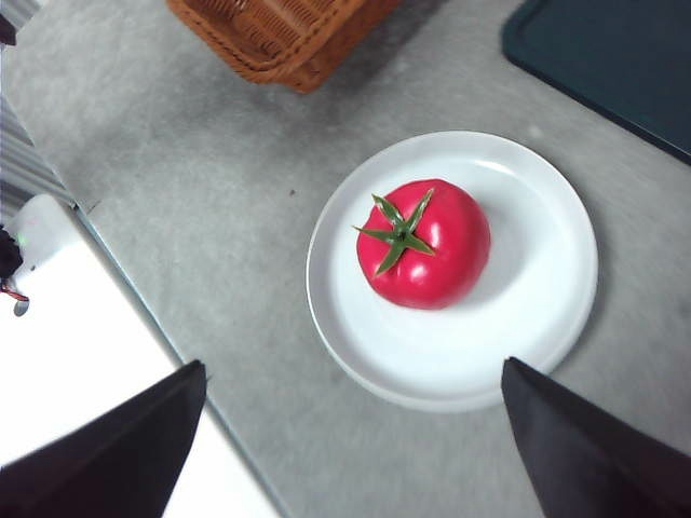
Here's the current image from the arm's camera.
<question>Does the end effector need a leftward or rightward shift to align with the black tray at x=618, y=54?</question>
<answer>Right.</answer>
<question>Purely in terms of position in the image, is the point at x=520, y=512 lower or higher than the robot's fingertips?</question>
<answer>Lower.</answer>
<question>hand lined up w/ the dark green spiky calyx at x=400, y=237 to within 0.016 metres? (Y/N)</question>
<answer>N.</answer>
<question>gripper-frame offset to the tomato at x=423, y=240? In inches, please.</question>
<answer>1.6 inches right, 0.9 inches down, 6.5 inches forward.</answer>
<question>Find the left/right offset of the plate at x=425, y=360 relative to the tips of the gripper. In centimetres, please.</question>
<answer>4.5 centimetres right.</answer>
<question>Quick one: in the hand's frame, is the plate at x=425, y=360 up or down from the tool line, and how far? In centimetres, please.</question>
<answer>10.3 centimetres down.</answer>
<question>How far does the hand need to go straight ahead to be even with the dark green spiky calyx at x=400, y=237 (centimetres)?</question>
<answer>17.1 centimetres.</answer>
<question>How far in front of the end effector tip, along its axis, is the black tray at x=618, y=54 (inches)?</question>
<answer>10.1 inches.</answer>
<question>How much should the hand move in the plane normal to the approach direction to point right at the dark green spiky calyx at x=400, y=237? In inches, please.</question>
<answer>1.1 inches right, 0.9 inches down.</answer>
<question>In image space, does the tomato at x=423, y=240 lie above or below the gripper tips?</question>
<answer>Above.</answer>
